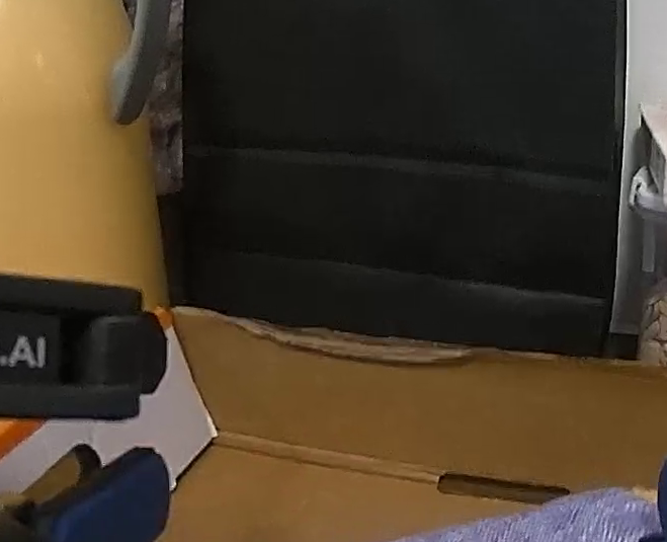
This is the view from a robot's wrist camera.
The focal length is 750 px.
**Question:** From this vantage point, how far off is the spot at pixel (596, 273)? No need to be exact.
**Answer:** Around 36 cm.

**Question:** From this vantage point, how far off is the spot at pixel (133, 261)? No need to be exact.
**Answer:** Around 38 cm.

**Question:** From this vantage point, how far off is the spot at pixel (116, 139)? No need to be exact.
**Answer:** Around 35 cm.

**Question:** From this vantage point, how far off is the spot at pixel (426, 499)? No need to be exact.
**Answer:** Around 31 cm.

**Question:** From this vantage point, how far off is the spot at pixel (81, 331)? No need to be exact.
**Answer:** Around 12 cm.

